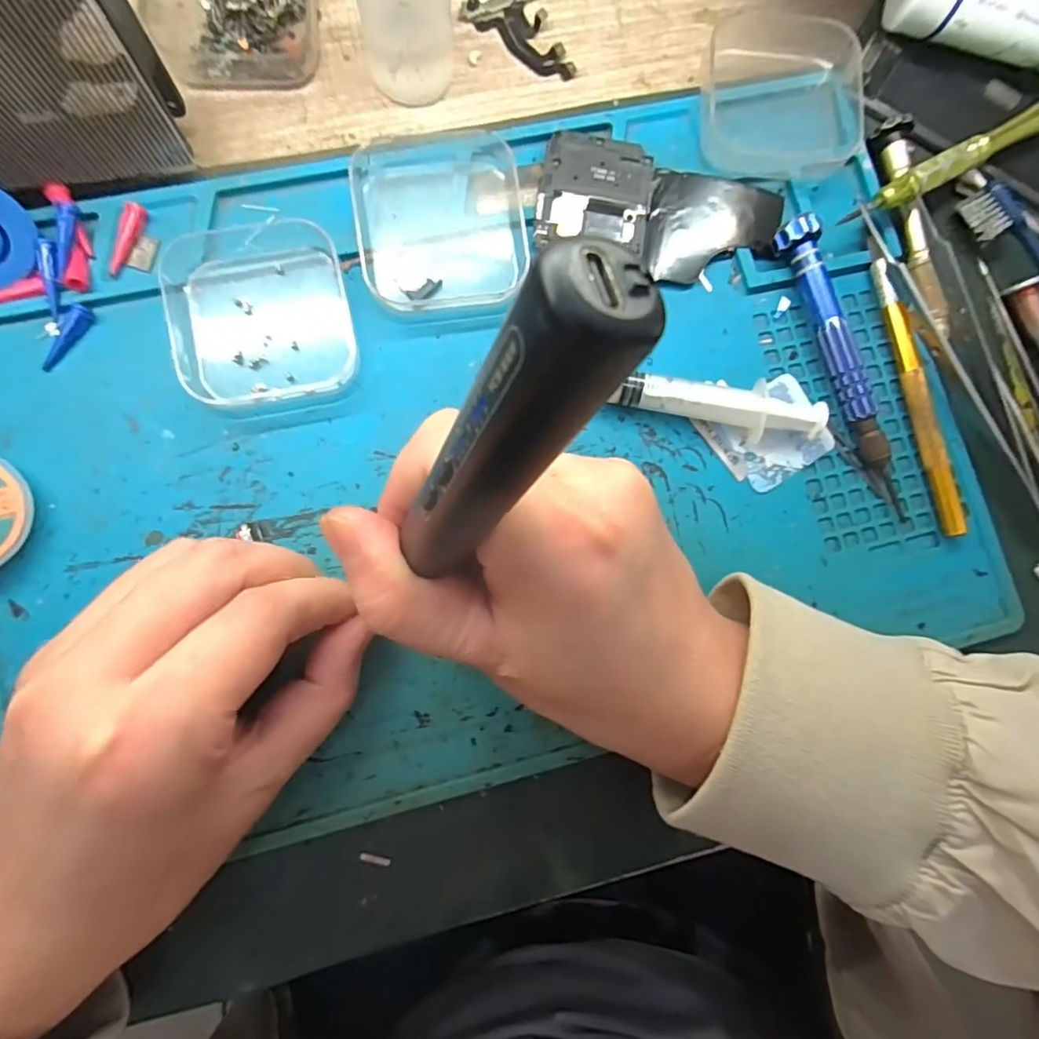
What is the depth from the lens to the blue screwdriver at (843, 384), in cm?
22.0
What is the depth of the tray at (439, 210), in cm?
21.9
